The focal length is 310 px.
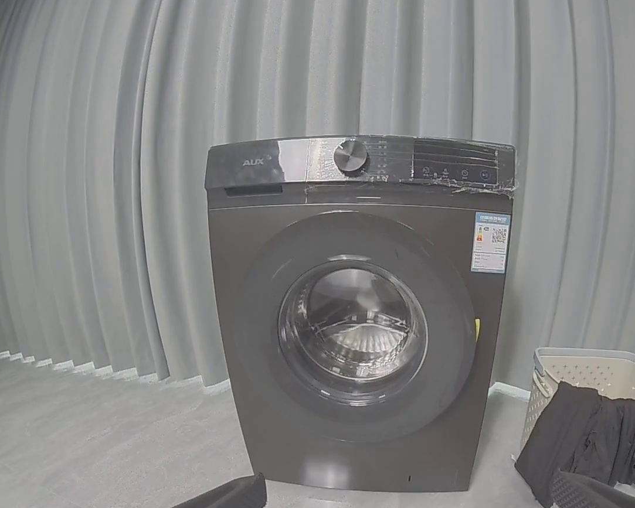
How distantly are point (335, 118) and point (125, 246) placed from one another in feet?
3.353

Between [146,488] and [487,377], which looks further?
[146,488]

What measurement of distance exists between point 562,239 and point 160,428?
1658 millimetres

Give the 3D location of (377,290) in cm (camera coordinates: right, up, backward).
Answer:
(11.8, -7.3, -60.3)

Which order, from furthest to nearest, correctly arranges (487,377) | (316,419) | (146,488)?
(146,488) > (316,419) > (487,377)

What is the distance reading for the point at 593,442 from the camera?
39.8cm

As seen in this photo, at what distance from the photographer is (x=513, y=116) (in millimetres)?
906

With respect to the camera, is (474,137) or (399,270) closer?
(399,270)

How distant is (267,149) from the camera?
59.8 centimetres

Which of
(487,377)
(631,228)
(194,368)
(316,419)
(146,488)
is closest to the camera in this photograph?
(487,377)

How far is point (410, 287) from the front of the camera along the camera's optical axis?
0.530 metres

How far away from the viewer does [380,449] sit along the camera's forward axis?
607 mm

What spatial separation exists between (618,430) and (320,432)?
28.26 inches

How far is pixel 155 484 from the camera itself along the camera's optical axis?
0.727 metres

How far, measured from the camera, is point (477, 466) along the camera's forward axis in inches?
26.14

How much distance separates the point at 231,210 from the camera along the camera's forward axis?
0.631 meters

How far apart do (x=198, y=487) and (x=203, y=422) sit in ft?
1.079

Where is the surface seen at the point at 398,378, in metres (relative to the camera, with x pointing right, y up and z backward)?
(0.164, -0.262, -0.591)

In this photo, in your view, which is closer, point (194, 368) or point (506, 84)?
point (506, 84)

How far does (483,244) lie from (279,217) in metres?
0.385

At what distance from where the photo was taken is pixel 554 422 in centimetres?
47.9

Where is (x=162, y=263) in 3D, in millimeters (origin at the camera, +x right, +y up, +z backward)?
(-660, -19, -1300)

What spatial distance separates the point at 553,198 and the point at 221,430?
4.860 feet
